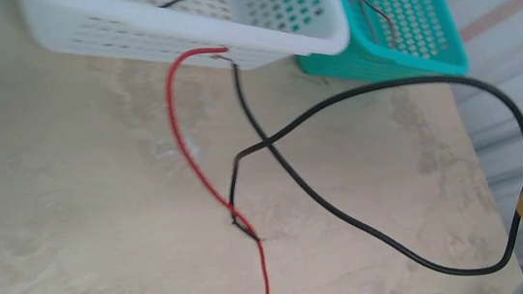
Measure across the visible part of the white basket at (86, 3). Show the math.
True span ≈ 24.2 cm
Opposite edges: (22, 6), (342, 6)
Apparent span = 342 − 22 = 320 px
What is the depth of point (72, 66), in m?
0.28
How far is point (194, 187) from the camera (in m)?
0.31
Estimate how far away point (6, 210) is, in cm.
22.7
